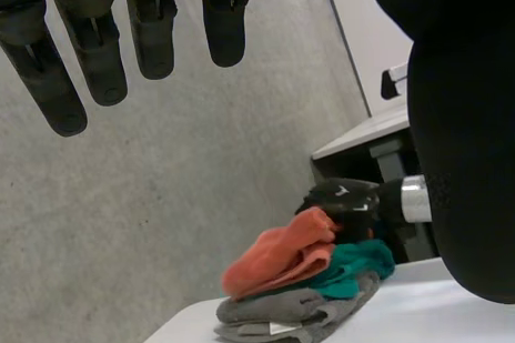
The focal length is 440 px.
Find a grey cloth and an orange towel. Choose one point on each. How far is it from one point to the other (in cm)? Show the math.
Grey cloth: at (324, 320), depth ~ 57.1 cm
Orange towel: at (293, 253), depth ~ 61.2 cm
Difference across the image ~ 9.3 cm
Depth difference = 61.2 - 57.1 = 4.1 cm
Distance = sqrt(difference across the image**2 + depth difference**2) = sqrt(9.3**2 + 4.1**2) = 10.2 cm
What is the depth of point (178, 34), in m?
1.20
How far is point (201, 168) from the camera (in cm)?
115.6
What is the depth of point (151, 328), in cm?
89.5
